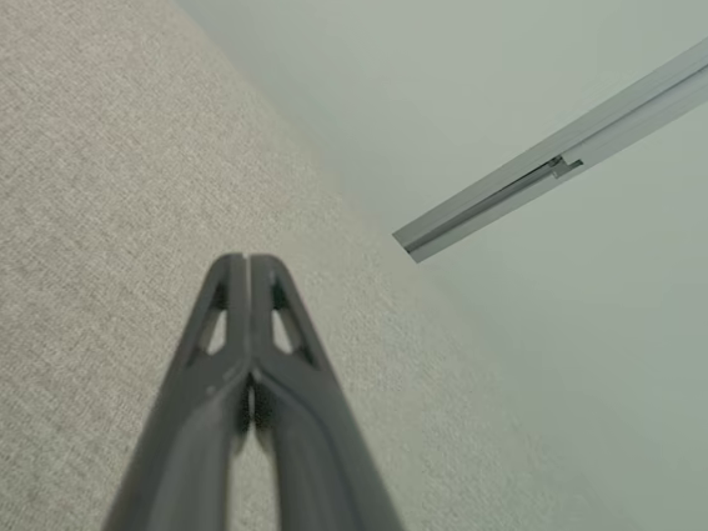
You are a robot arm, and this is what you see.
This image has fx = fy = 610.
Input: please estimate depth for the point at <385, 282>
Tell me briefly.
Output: Along the camera's viewing axis, the point at <385, 282> is 41.4 centimetres out.
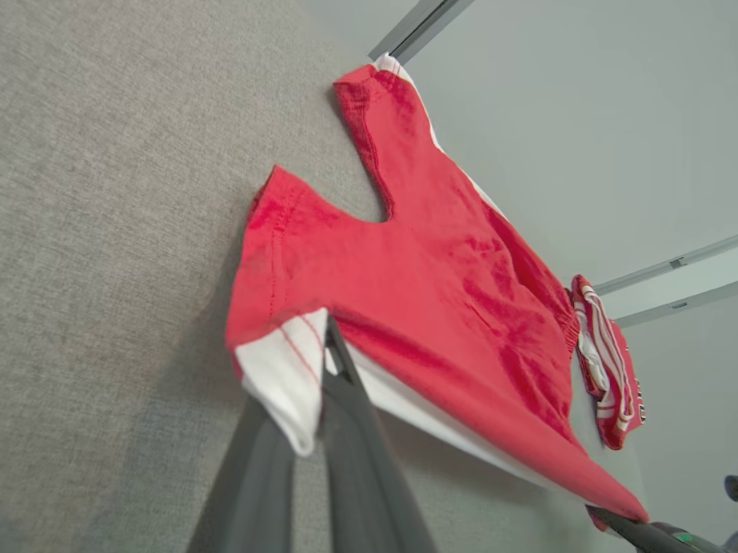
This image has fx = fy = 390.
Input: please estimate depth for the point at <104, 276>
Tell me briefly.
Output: Along the camera's viewing axis, the point at <104, 276> is 12.8 centimetres out.
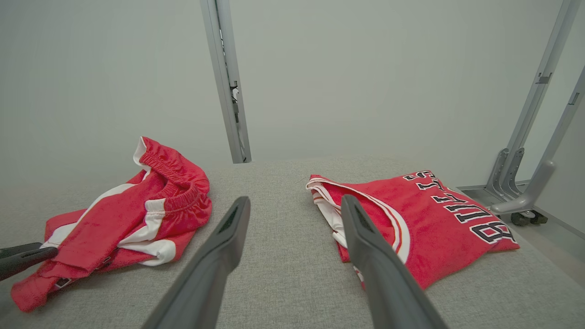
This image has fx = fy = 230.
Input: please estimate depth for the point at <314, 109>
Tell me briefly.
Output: Along the camera's viewing axis, the point at <314, 109> is 70.4 centimetres out.
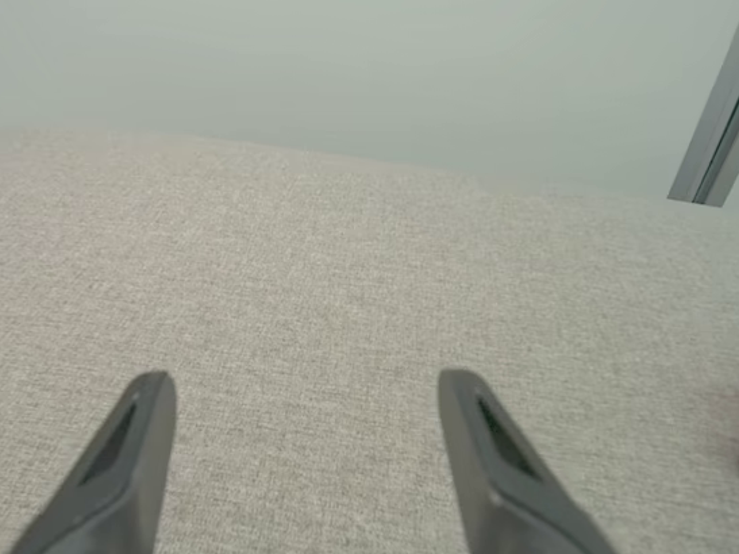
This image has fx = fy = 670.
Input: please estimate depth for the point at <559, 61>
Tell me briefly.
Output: Along the camera's viewing axis, the point at <559, 61> is 66.5 centimetres out.
